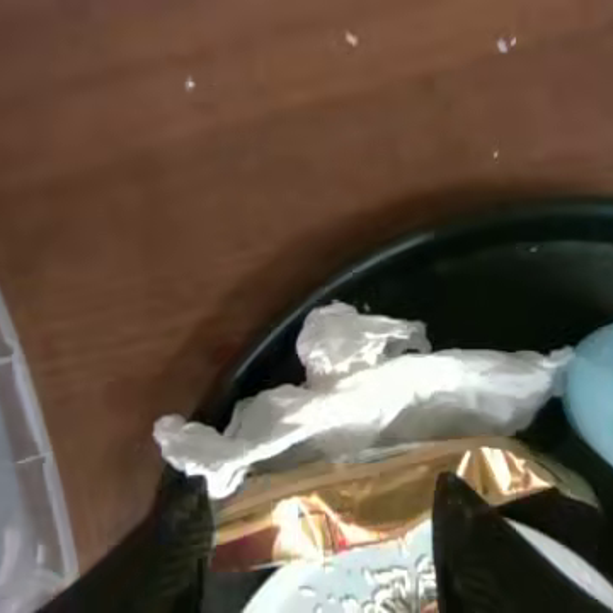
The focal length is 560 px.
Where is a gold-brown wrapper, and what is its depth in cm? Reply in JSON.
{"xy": [319, 509], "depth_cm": 18.9}
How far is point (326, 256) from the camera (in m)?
0.261
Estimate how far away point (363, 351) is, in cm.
21.0
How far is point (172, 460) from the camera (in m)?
0.209
